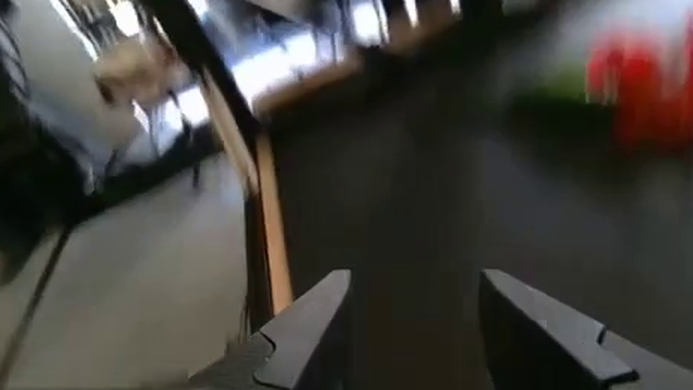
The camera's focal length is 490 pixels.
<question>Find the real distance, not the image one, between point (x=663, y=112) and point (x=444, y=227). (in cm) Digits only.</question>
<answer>19.2</answer>
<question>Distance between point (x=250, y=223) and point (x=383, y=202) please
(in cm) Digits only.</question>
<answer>15.7</answer>
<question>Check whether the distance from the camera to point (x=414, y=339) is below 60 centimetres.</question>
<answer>Yes</answer>
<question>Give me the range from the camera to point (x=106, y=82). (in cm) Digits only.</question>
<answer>246.8</answer>
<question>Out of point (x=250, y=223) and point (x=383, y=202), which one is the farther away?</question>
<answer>point (x=250, y=223)</answer>
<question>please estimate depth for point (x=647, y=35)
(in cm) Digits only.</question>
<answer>48.6</answer>
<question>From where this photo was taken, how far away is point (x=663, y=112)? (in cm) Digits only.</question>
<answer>36.2</answer>
